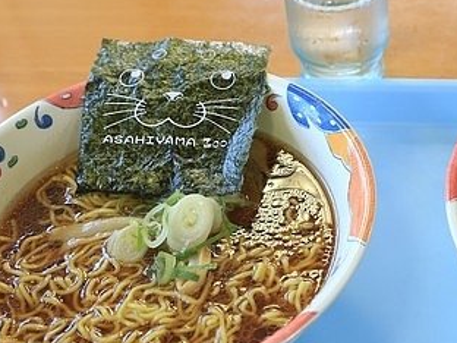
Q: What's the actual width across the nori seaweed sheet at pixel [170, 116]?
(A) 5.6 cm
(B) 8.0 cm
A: B
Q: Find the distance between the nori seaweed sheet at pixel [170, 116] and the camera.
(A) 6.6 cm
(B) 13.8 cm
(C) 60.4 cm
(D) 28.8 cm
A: C
